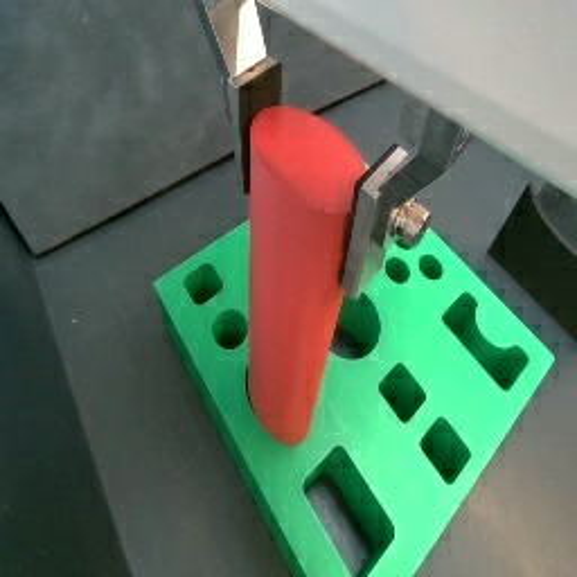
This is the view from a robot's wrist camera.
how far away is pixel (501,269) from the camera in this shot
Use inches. It's roughly 15.1 inches from the lens.
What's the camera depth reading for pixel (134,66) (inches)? Roughly 14.3 inches.
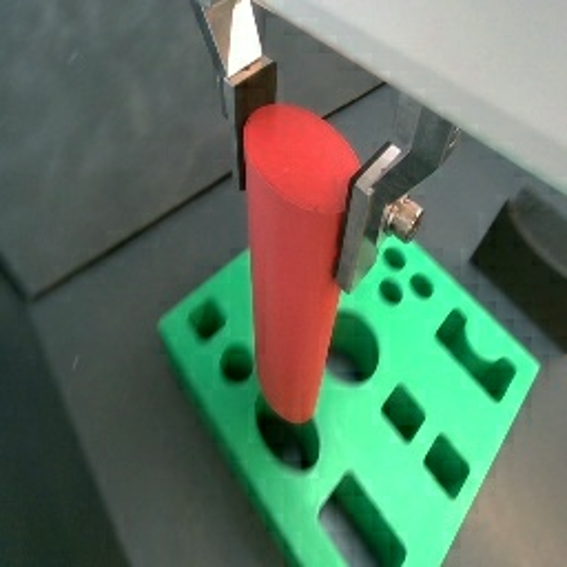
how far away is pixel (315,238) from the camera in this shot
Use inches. It's roughly 4.9 inches from the lens.
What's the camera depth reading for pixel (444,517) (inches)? Roughly 9.2 inches.
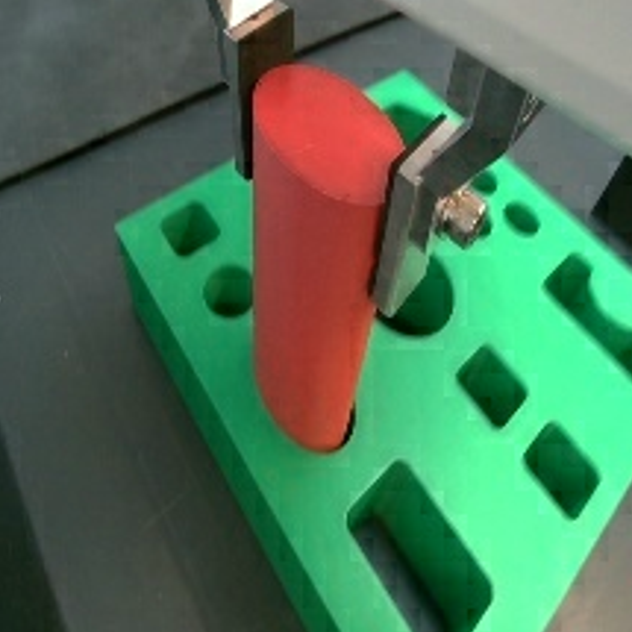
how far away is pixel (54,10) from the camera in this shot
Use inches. It's roughly 12.3 inches from the lens.
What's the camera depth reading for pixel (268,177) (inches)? Roughly 4.9 inches.
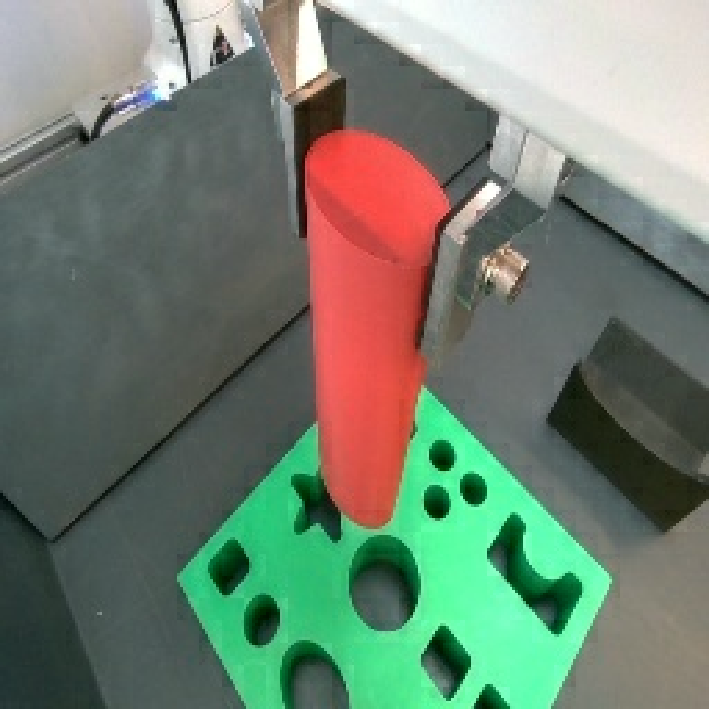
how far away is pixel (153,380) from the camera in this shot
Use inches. It's roughly 16.6 inches from the lens.
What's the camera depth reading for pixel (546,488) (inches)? Roughly 15.8 inches.
